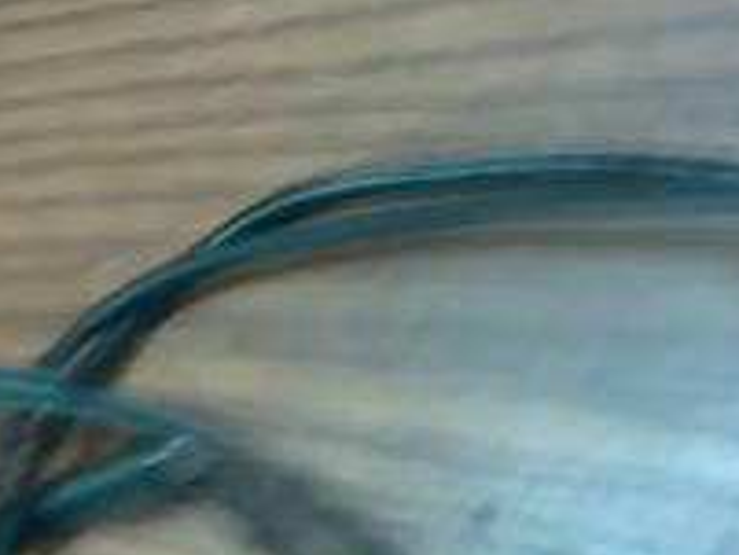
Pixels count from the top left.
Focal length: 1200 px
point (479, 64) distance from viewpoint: 21.0cm
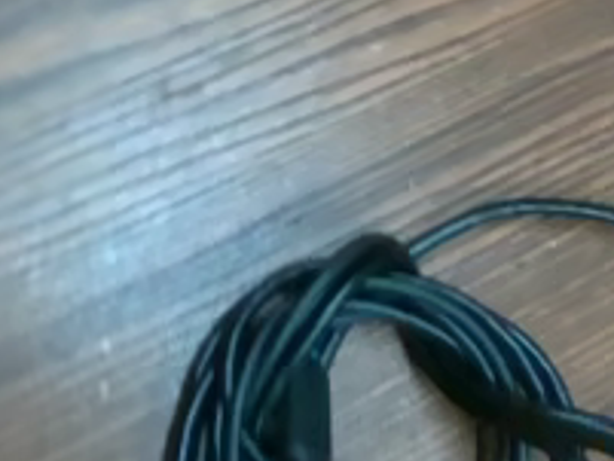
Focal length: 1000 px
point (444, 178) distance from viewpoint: 28.4cm
